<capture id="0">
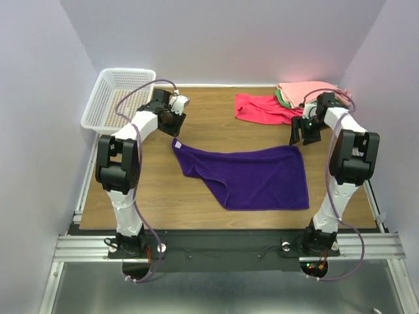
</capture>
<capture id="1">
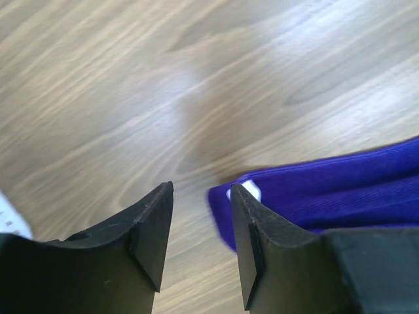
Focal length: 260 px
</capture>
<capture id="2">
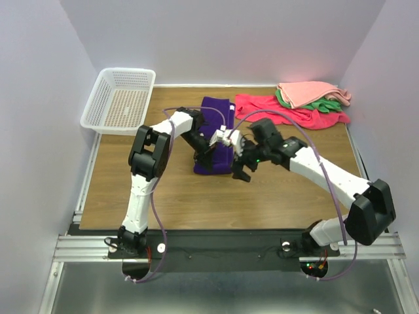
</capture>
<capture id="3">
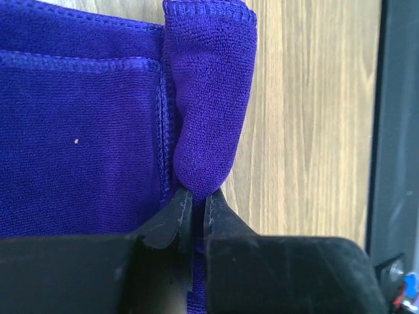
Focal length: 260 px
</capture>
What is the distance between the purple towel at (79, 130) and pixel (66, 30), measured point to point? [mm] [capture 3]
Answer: The distance is about 44 millimetres.
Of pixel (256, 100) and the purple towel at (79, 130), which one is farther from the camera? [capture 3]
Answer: The farther one is pixel (256, 100).
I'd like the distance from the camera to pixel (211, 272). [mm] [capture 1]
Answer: 230 millimetres from the camera.
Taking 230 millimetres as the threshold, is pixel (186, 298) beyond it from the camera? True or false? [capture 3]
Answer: false
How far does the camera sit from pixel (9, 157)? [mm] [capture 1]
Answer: Estimated at 201 millimetres.
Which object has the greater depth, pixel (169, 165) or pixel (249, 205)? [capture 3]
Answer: Pixel (249, 205) lies farther out.
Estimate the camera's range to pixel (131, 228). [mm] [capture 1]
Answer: 82 millimetres, roughly.
